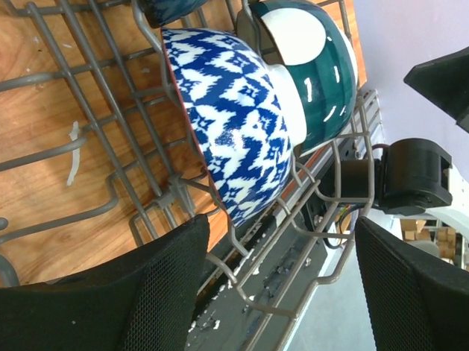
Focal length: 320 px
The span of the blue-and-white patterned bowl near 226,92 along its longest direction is 93 mm.
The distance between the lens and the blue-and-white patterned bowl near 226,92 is 138 mm.
